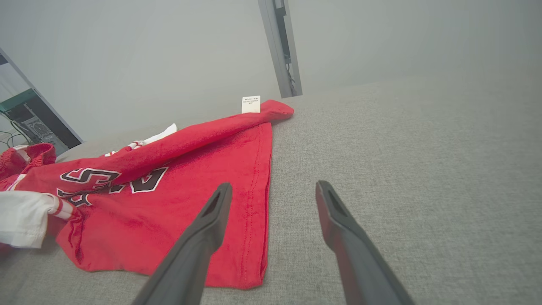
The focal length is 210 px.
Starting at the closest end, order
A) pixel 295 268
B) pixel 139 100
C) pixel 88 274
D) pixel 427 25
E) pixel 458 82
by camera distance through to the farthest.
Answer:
1. pixel 295 268
2. pixel 88 274
3. pixel 458 82
4. pixel 427 25
5. pixel 139 100

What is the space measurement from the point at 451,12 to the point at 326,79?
0.32 metres

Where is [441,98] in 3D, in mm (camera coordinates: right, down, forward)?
(210, -65, 249)

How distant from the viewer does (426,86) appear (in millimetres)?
284

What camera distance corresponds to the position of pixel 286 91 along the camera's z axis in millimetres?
662

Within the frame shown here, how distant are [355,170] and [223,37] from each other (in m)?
0.56

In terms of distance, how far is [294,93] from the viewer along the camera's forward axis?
2.182 ft

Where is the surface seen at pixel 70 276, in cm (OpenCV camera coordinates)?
(-18.6, 11.7, 18.3)

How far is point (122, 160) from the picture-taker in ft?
0.78

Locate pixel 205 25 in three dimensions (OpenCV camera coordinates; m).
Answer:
(-0.179, -0.346, 0.565)

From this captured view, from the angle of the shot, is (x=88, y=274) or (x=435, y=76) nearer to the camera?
(x=88, y=274)

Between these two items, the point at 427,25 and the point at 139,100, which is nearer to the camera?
the point at 427,25

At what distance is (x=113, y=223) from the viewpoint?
0.684 ft

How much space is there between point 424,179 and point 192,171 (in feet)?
0.76

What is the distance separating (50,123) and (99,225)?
127.5 cm

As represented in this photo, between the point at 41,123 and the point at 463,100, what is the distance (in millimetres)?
1624

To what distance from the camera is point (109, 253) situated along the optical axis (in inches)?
7.20

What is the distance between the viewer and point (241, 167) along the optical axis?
0.751ft

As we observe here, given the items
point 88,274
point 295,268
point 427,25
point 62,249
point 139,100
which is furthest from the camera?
point 139,100

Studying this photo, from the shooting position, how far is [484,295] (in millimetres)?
100

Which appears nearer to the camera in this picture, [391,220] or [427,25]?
[391,220]

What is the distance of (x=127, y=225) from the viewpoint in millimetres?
202

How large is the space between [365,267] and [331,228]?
0.77 inches
